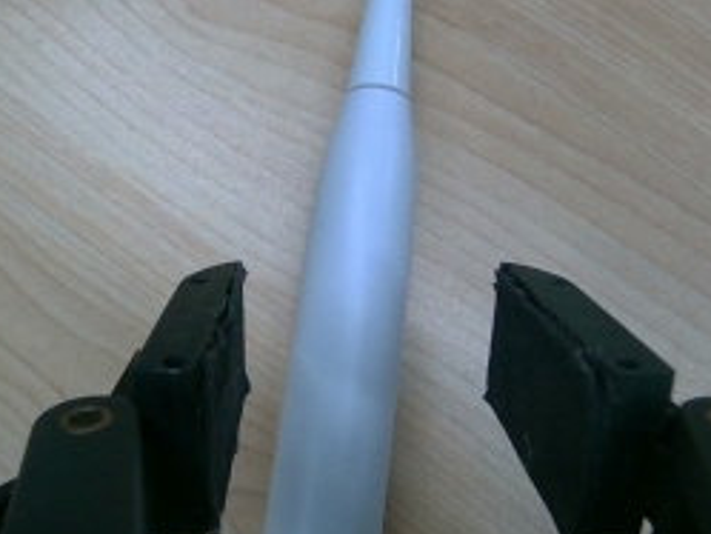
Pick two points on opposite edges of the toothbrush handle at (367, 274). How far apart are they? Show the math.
True size ~ 2.3 cm
Edge pixels: (305, 267), (407, 280)
Size in the image = sqrt((407 - 305)**2 + (280 - 267)**2) = 103 px
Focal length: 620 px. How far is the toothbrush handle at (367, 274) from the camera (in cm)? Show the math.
Distance = focal length * true size / size in the image = 620 * 2.3 / 103 = 13.8 cm
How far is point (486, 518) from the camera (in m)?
0.15
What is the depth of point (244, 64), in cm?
16.7
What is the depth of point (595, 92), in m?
0.16
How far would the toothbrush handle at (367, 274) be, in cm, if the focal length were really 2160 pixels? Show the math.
Distance = focal length * true size / size in the image = 2160 * 2.3 / 103 = 48.2 cm
